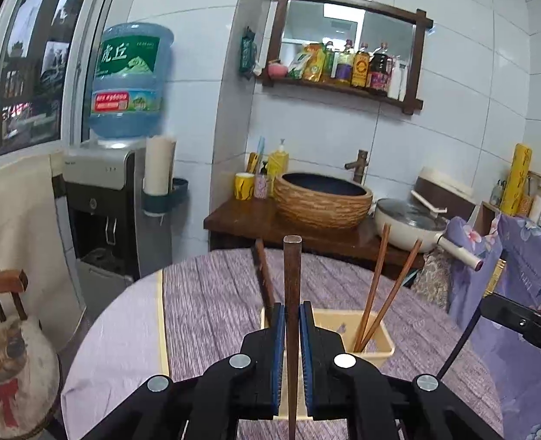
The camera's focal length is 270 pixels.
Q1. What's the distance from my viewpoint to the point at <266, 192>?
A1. 117cm

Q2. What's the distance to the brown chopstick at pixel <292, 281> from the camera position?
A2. 11cm

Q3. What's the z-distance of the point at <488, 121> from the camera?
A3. 96cm

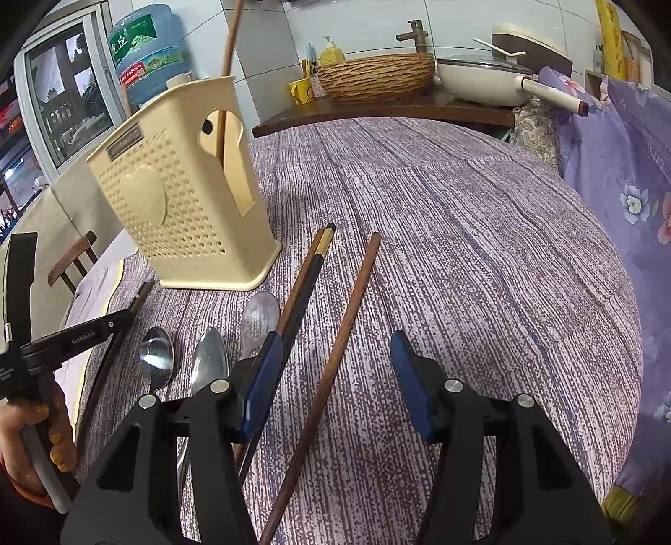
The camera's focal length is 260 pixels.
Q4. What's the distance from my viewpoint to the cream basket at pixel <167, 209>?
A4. 14cm

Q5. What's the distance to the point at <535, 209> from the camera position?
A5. 20cm

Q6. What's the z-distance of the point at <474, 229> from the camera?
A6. 19cm

